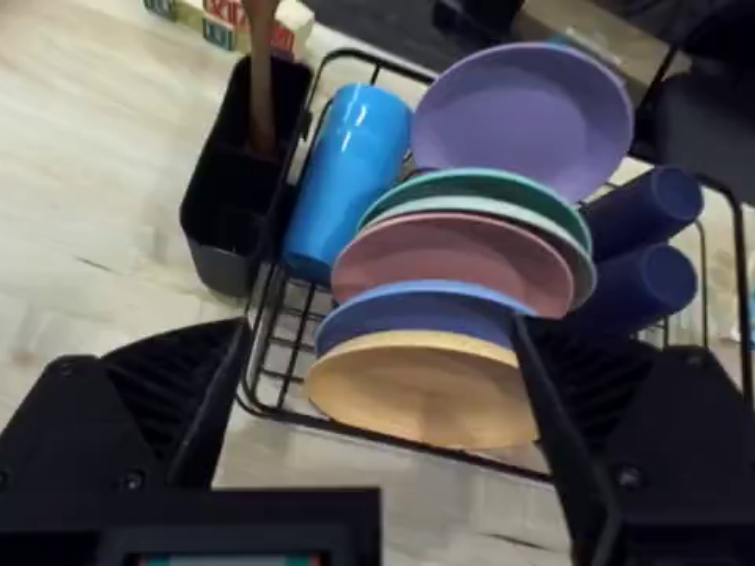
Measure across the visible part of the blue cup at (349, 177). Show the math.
Real span ≈ 16.2 cm
Edge pixels: (311, 280), (382, 90)
Apparent span = √((382 − 311)² + (280 − 90)²) = 203 px
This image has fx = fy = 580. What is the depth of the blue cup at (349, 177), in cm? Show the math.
Depth = focal length × real span / apparent span = 580 × 16.2 / 203 = 46.3 cm
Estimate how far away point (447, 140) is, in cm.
49.6
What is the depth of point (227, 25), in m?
0.527
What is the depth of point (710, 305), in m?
0.590
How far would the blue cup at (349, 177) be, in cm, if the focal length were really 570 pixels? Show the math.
Depth = focal length × real span / apparent span = 570 × 16.2 / 203 = 45.5 cm
